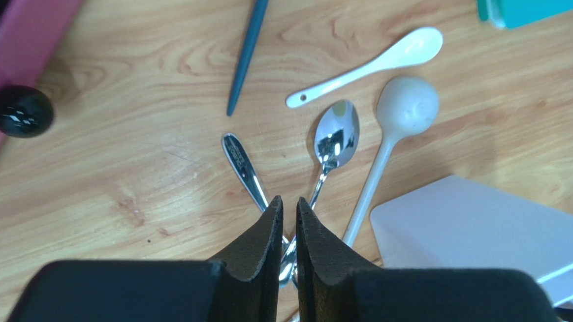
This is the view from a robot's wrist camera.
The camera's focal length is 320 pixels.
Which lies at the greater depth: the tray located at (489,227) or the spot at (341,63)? The spot at (341,63)
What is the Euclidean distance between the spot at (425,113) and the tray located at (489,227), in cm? 9.1 cm
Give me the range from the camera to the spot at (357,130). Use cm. 25.6 cm
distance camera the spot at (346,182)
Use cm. 27.1 cm
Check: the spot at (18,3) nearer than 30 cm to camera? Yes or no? Yes
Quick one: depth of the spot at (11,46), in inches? 6.6 in
